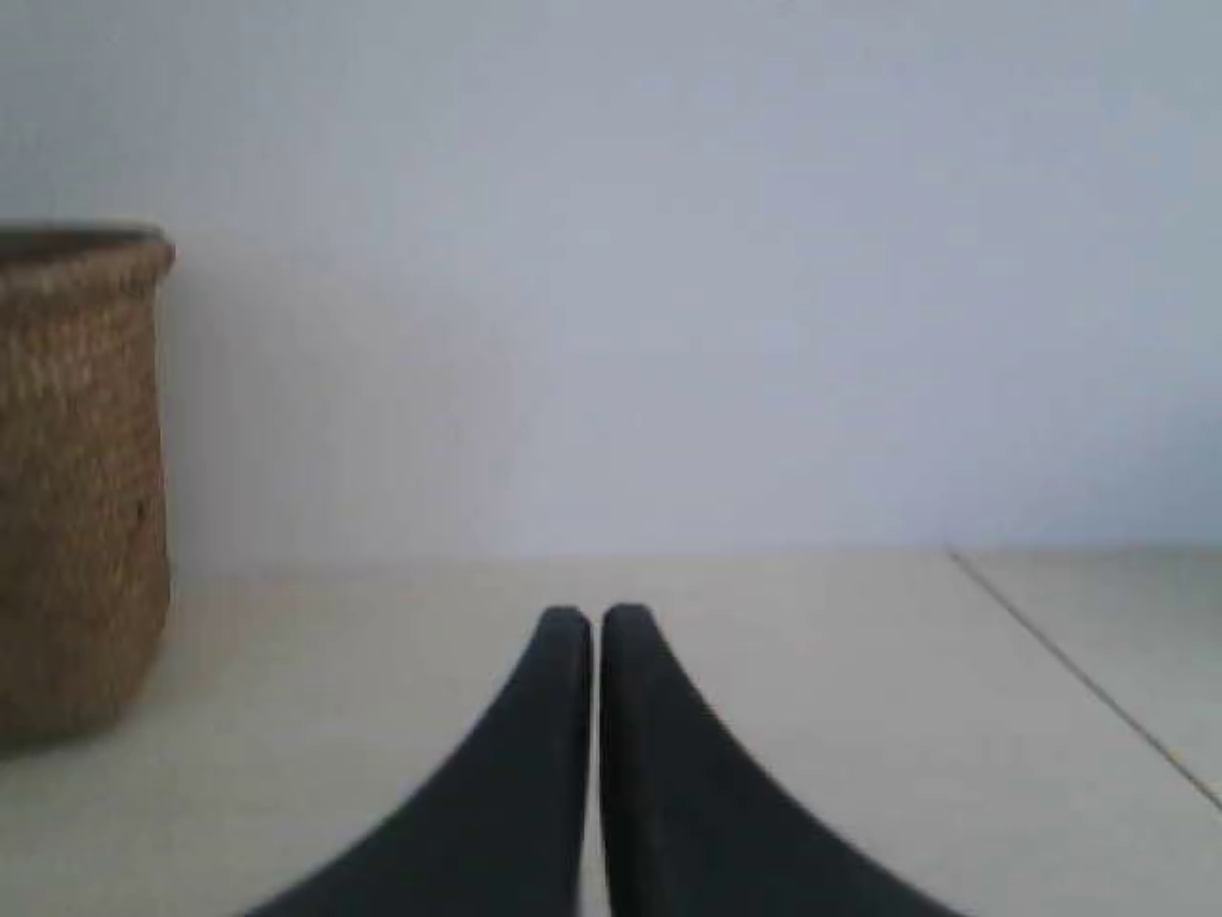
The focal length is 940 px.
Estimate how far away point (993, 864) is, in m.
0.420
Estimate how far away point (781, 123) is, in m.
0.610
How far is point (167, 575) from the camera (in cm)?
56.9
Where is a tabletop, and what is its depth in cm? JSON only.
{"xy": [1089, 669], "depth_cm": 57.4}
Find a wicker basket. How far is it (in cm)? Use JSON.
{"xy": [77, 480], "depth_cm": 47.3}
